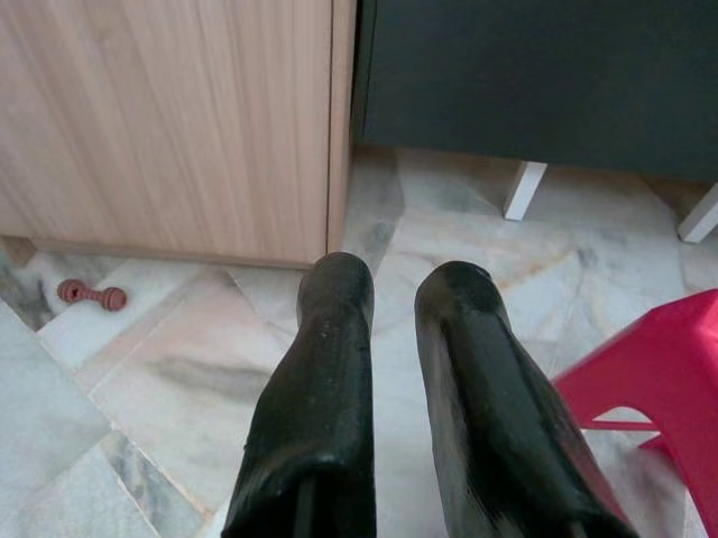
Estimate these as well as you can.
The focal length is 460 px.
Assess if the point at (117, 117) is at a larger distance from the camera than the point at (248, 358). Format: JSON

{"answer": false}

distance camera the point at (481, 218)
Measure in centimeters. Format: JSON

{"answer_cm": 102}

which one is more distant the point at (277, 259) or the point at (254, 124)
Format: JSON

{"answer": "point at (277, 259)"}

